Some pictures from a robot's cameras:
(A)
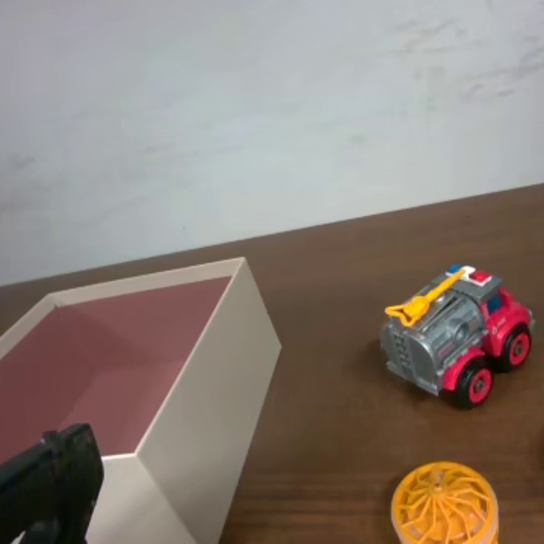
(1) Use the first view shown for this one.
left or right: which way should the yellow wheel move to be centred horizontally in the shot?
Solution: left
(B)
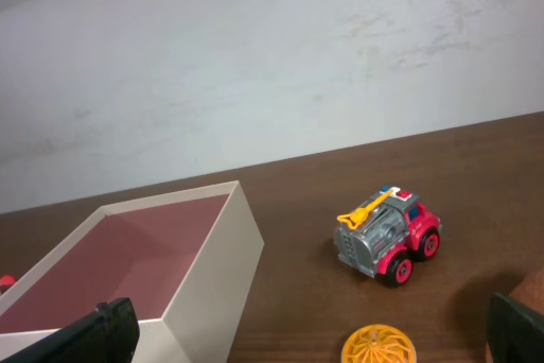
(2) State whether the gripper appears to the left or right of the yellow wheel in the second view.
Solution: left
